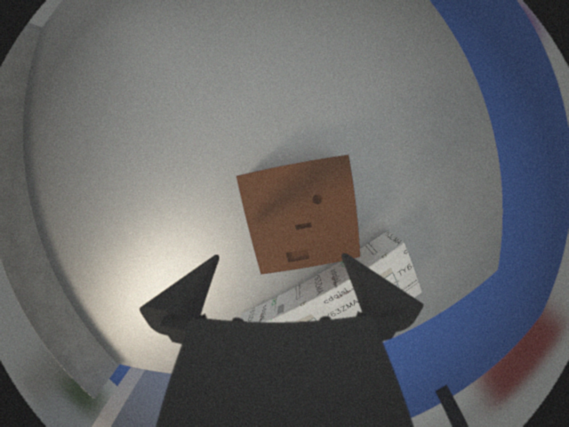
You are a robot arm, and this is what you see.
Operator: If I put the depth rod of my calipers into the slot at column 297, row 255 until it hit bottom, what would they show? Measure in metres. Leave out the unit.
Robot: 0.003
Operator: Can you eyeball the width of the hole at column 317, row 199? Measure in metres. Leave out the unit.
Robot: 0.008
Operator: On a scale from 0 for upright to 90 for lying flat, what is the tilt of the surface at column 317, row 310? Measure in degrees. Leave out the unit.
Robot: 90
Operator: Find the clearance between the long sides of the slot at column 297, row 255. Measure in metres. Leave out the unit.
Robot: 0.009
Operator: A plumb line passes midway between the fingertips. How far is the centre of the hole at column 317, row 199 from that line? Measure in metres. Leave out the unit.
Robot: 0.048
